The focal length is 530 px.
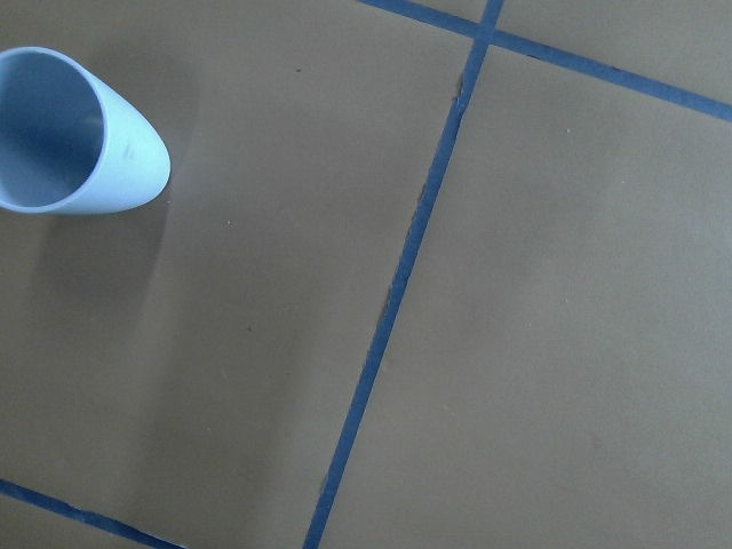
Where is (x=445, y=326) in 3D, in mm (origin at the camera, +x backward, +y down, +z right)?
(-354, 36, 52)

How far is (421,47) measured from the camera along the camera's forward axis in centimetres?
34.8

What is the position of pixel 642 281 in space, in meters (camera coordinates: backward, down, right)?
(-0.349, 0.006, 0.182)

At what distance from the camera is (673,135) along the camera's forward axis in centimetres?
34.5

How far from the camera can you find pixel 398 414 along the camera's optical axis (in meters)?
0.358

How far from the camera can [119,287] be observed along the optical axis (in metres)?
0.360

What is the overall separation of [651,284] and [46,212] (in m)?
0.358

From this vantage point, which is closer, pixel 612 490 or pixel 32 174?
pixel 32 174

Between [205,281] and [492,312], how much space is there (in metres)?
0.194

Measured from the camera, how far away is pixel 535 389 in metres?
0.354

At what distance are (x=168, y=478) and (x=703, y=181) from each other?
0.411 meters

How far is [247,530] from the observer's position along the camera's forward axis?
14.33 inches

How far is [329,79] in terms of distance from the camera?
350 mm

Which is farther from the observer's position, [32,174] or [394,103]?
[394,103]

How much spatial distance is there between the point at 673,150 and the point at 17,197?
1.283 feet

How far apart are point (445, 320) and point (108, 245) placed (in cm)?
23.4

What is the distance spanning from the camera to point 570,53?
34.5cm

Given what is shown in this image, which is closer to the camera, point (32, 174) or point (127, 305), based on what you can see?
point (32, 174)

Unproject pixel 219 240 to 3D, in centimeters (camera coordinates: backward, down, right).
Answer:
(-35.7, -2.2, -10.0)

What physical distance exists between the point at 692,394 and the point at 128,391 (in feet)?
1.248

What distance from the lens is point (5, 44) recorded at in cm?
35.6
